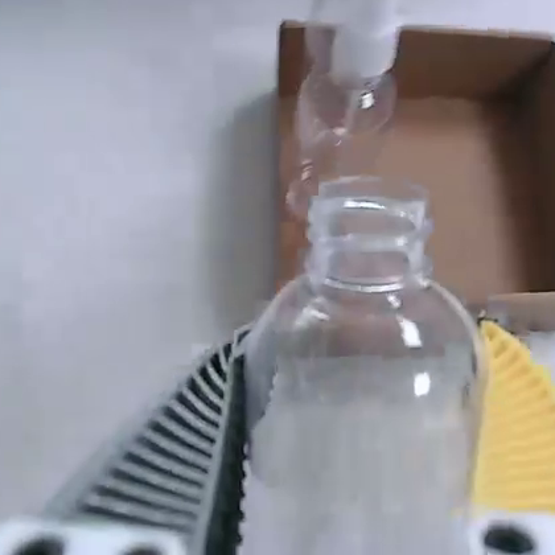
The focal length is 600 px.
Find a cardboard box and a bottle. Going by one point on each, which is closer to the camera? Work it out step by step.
Cardboard box: at (488, 135), depth ~ 35.7 cm
Bottle: at (385, 461), depth ~ 10.0 cm
Depths: 10.0 < 35.7
Closer to the camera: bottle
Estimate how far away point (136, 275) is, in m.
0.294
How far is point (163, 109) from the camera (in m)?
0.337
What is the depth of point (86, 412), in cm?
26.5
